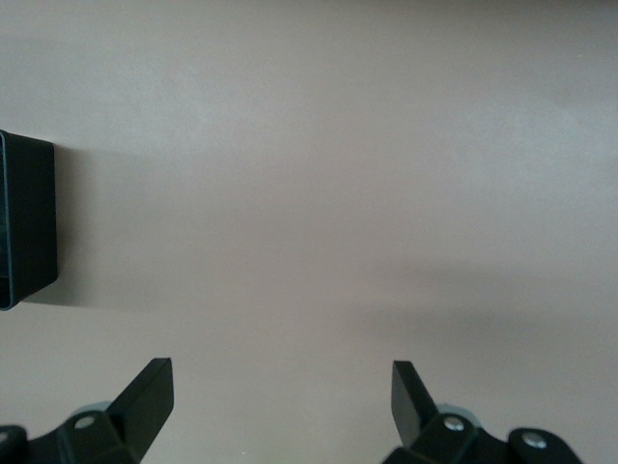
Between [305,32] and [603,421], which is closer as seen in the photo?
[305,32]

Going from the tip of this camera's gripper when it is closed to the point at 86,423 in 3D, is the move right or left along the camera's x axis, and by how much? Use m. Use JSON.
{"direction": "left", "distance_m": 0.053}

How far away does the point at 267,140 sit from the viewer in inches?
21.79

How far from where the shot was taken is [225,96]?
54.5 cm

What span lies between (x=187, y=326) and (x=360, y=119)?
421 mm

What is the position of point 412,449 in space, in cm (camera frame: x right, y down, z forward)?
(2.6, 5.6, 9.7)

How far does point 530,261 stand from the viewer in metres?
0.571

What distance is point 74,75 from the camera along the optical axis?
546 millimetres

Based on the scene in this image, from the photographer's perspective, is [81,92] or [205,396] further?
[205,396]

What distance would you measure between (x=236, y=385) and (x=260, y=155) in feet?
1.235

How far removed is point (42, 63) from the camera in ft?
1.786

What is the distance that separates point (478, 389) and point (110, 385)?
2.009ft

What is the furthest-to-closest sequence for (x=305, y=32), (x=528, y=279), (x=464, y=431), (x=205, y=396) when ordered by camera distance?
(x=205, y=396) > (x=528, y=279) > (x=305, y=32) > (x=464, y=431)

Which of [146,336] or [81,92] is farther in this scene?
[146,336]

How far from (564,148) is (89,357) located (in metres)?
0.816

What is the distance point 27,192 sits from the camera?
508 mm

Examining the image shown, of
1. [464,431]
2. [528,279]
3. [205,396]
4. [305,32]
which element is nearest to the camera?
[464,431]

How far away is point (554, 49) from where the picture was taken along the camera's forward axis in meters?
0.522

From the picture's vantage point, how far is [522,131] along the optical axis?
54.1cm

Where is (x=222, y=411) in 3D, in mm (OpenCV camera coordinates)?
(-150, 300, 626)

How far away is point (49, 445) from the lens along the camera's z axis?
0.103m

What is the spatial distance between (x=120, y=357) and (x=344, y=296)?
1.264 feet

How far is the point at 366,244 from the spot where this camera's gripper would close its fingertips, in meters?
0.423

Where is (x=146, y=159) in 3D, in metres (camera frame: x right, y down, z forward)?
(-0.250, -0.111, 0.563)

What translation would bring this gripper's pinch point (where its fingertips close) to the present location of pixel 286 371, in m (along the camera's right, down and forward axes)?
(-0.030, 0.167, 0.448)

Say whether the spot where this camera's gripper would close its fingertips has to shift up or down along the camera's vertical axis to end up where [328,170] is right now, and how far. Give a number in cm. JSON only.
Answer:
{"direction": "up", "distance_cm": 15.3}

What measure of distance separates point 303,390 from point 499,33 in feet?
2.017
